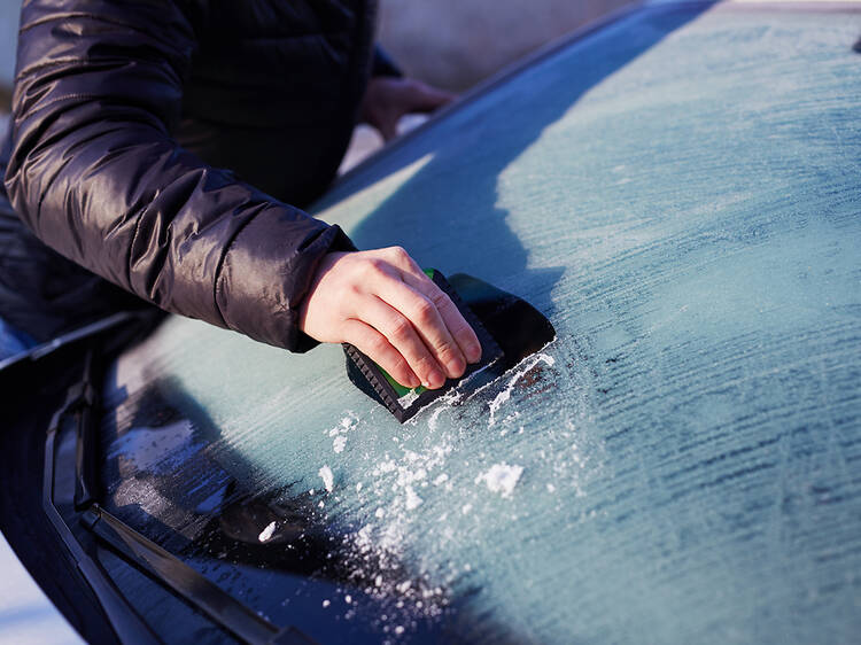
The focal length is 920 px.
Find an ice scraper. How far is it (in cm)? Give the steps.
Pixel: (494, 335)
Opposite edges: (365, 393), (533, 308)
Span in pixels = √((533 - 365)² + (393 - 308)²) = 188 px
Physical span ≈ 14.0 cm
Distance = focal length · physical span / span in pixels = 920 · 14.0 / 188 = 68.5 cm
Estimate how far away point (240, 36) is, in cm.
91.1
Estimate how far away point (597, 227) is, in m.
0.753
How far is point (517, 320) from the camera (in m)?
0.694
